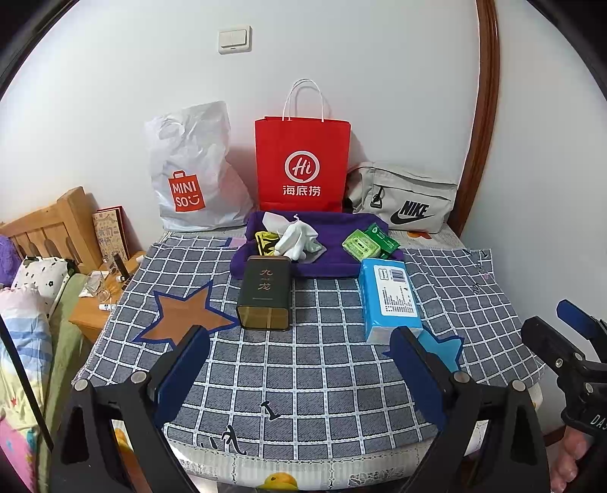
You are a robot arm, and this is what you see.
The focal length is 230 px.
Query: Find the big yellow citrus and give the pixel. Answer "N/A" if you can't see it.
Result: N/A
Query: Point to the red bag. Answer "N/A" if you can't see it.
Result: column 302, row 163
